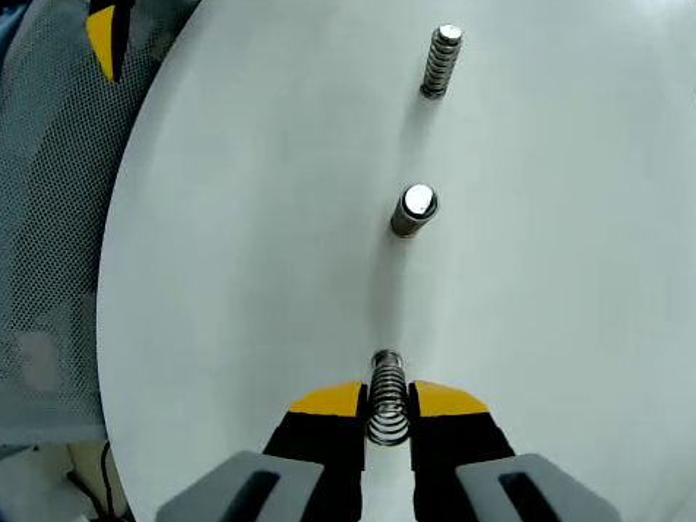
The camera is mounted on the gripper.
What depth would a depth sensor at the camera report for the spot at (534, 432)? about 155 mm
What depth would a depth sensor at the camera report for the spot at (272, 108)? about 177 mm
What depth would a depth sensor at the camera report for the spot at (203, 151)? about 180 mm
What depth would a depth sensor at the camera report for the spot at (544, 392)? about 155 mm
What depth would a depth sensor at the camera report for the spot at (212, 57)? about 184 mm
What depth would a depth sensor at the camera report for the spot at (303, 288)? about 171 mm
Give the 3D distance separating the spot at (394, 130) and the spot at (303, 288). about 106 mm
